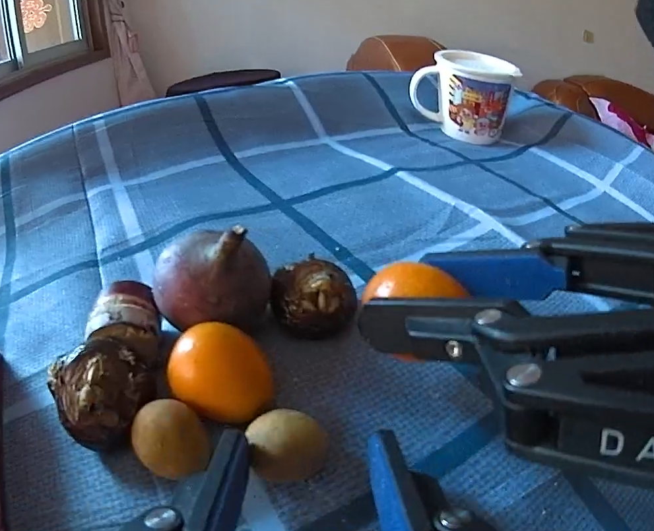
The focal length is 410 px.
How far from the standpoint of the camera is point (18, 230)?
0.263 metres

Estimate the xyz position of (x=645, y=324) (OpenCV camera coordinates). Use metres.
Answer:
(0.067, 0.008, 0.065)

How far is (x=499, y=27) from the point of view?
6.724 feet

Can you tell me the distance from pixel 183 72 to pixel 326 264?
2496 millimetres

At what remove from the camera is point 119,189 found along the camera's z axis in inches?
11.83

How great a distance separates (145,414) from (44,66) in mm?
1950

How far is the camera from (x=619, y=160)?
13.53 inches

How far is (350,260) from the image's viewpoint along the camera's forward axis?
227 millimetres

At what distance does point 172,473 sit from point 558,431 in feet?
0.370

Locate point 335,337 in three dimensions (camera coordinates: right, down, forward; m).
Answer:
(0.004, 0.032, 0.176)

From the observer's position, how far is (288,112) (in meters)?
0.402

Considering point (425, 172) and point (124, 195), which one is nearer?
point (124, 195)

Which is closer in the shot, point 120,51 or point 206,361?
point 206,361

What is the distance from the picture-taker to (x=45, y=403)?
5.56 inches

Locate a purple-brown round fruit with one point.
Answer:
(212, 286)

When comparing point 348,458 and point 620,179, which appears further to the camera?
point 620,179

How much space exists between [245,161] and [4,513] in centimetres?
31.9

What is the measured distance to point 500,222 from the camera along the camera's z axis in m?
0.255
